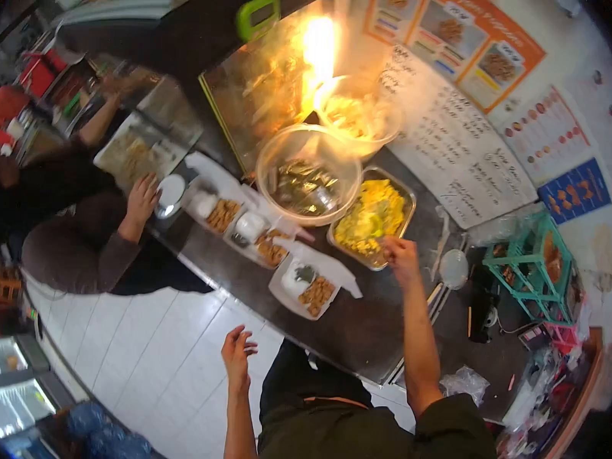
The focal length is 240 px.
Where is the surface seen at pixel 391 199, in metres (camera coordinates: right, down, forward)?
(0.280, -0.096, 0.731)

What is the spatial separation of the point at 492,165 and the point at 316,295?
66.6cm

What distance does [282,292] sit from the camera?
651 mm

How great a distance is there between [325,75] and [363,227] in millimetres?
463

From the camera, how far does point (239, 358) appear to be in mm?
425

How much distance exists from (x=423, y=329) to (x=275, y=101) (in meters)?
0.60

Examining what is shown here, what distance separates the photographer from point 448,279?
0.72m

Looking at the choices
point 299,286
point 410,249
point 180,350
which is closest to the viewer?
point 410,249

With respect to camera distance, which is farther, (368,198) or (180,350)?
(180,350)

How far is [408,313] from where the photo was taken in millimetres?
463

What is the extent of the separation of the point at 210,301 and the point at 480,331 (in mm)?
1475

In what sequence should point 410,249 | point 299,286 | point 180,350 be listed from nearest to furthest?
point 410,249 < point 299,286 < point 180,350

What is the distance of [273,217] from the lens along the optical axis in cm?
73.5

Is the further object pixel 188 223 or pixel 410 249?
pixel 188 223

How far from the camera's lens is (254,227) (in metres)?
0.68

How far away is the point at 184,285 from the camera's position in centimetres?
128.5

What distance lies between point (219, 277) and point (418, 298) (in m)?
0.56

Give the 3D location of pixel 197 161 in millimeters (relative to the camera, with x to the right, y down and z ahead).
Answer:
(-323, -204, 633)

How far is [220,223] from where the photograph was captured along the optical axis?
0.70 meters

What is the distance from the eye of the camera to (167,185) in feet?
2.30

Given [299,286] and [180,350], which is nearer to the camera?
[299,286]

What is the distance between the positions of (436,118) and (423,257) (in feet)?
1.59

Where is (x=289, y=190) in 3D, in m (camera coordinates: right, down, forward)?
(-0.047, -0.113, 0.681)
